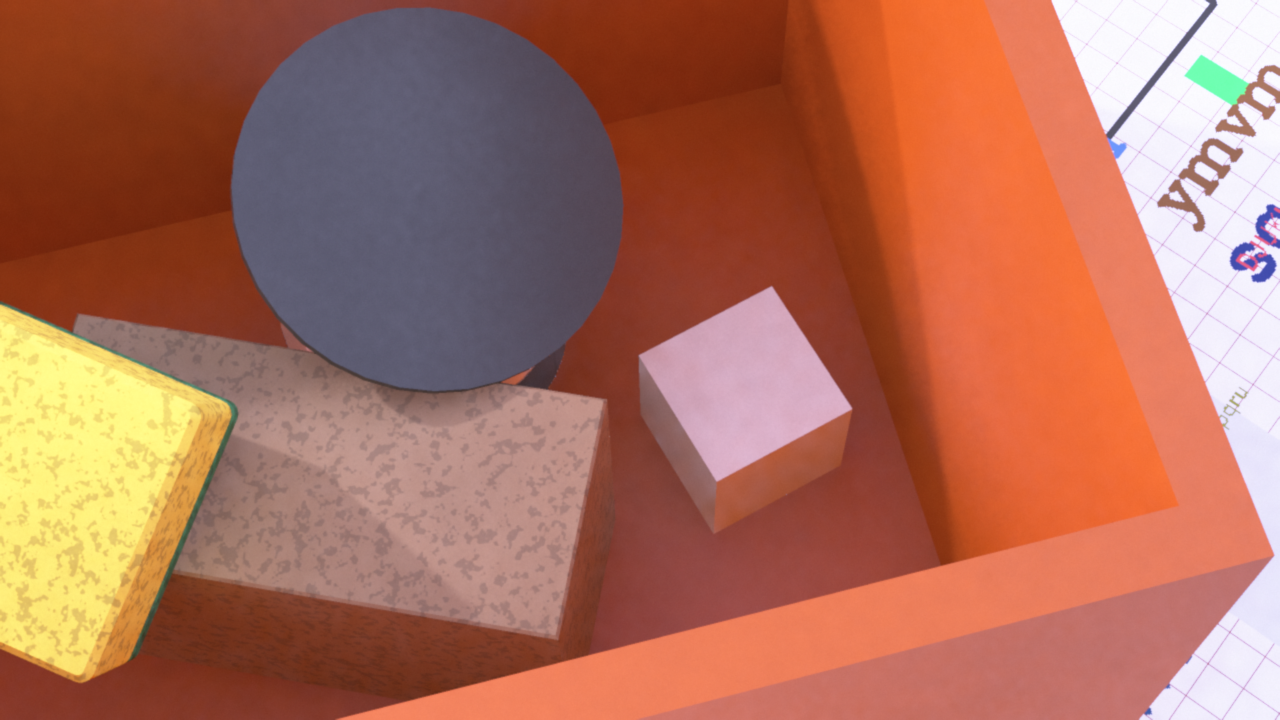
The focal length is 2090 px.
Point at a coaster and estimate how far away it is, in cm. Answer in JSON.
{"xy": [426, 200], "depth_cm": 54.0}
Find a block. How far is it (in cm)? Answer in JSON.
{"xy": [743, 409], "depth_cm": 58.9}
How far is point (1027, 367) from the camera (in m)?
0.473
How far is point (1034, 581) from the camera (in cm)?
38.7
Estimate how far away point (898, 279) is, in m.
0.581
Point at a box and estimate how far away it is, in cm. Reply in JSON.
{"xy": [381, 523], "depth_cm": 52.5}
